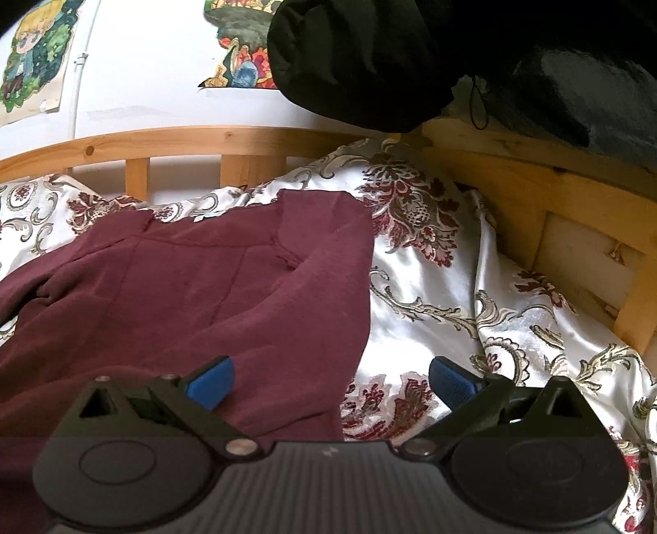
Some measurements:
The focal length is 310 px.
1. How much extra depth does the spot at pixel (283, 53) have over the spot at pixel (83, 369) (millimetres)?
105
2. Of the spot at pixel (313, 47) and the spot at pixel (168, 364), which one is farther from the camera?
spot at pixel (313, 47)
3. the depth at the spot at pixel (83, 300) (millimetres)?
228
